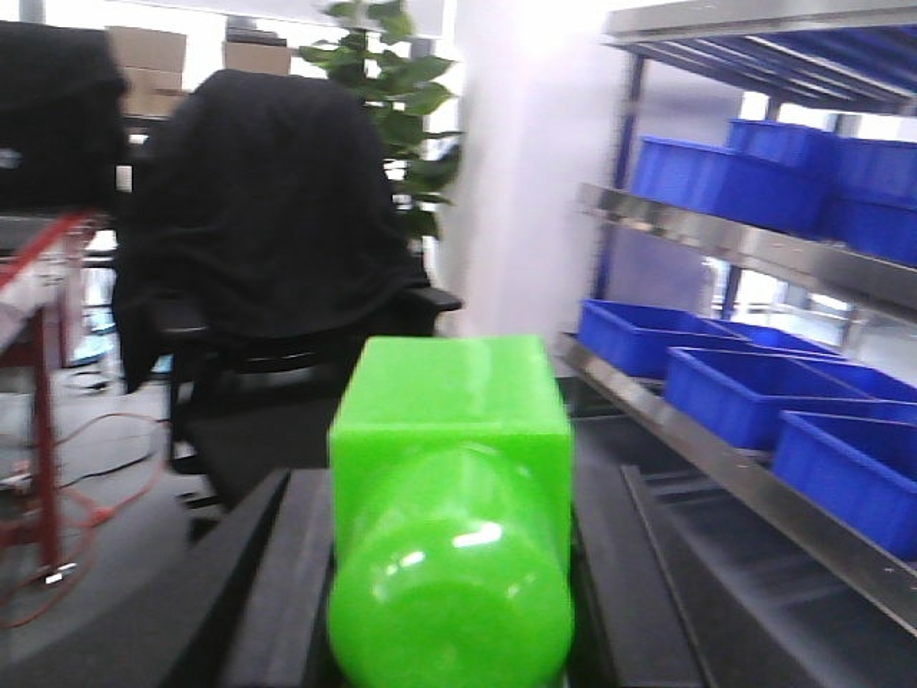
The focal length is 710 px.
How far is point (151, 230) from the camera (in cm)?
149.7
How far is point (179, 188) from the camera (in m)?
1.498
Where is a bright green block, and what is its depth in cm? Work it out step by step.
Pixel: (452, 430)
Edges: (334, 511), (570, 511)
Size in the image = 570 - 334 = 236 px
Physical size ~ 2.9 cm
Depth = focal length * physical size / size in the image = 710 * 2.9 / 236 = 8.7 cm
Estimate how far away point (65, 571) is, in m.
1.683
